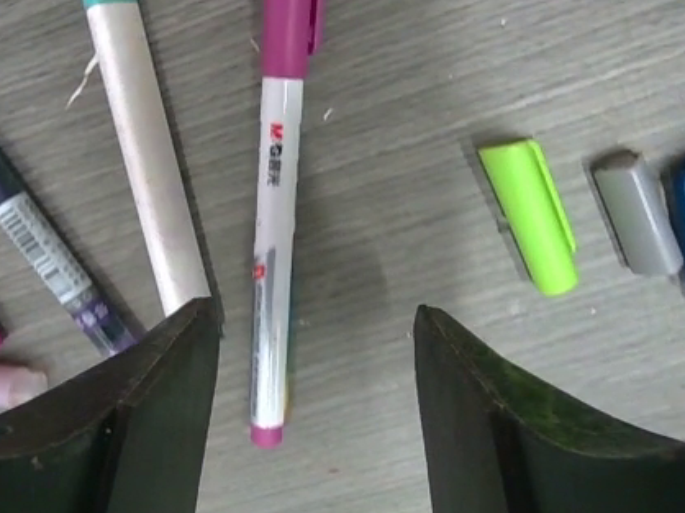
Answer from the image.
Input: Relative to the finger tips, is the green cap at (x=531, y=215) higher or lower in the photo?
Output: higher
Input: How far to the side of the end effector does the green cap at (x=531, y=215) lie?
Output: 5 centimetres to the right
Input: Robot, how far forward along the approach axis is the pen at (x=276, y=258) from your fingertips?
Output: 2 centimetres
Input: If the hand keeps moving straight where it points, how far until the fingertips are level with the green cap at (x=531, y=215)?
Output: 2 centimetres
